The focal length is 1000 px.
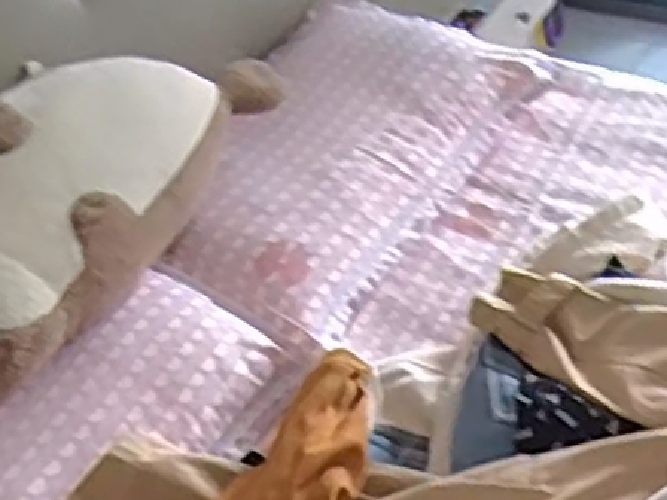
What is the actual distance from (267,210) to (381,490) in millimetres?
445

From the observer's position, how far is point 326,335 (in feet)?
3.960

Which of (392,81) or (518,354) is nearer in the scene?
(518,354)

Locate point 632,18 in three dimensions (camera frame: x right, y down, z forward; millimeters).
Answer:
(785, -608, 2612)

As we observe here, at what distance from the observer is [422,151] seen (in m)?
1.410

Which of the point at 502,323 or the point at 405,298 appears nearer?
the point at 502,323

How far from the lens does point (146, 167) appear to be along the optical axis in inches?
45.37

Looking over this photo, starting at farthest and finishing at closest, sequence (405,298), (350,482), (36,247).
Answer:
(405,298) → (36,247) → (350,482)

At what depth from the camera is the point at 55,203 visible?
1066mm

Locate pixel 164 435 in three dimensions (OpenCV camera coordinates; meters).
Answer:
(-0.182, 0.200, 1.079)

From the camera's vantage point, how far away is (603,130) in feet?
4.901

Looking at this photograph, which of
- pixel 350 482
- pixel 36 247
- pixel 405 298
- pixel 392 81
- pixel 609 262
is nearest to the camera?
pixel 350 482

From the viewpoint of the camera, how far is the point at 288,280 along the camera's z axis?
1218mm

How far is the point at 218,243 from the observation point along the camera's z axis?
4.117ft

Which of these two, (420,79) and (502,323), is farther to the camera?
(420,79)

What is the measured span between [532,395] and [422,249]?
399mm

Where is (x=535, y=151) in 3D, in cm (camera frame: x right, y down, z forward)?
(30.0, -14.7, 147.8)

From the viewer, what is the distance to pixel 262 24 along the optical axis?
162.8 cm

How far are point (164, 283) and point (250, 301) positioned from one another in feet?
0.356

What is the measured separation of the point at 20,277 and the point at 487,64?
32.04 inches

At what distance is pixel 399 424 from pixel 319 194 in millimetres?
340

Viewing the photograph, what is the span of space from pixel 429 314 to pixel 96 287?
422 millimetres

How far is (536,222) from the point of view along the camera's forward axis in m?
1.368
